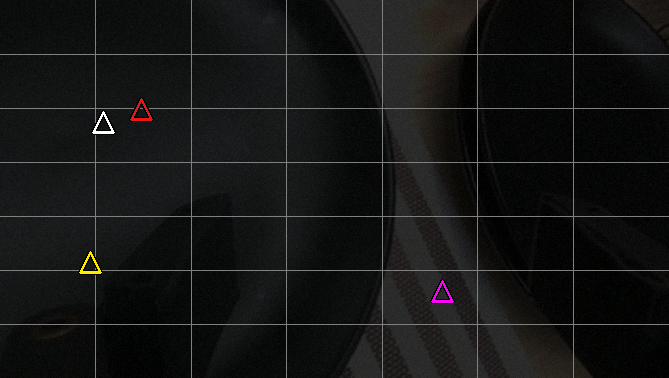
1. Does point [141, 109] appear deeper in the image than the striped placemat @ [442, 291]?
no
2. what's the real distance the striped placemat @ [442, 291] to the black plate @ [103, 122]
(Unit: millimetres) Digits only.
148
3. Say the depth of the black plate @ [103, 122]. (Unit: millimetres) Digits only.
153
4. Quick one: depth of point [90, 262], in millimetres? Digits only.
139
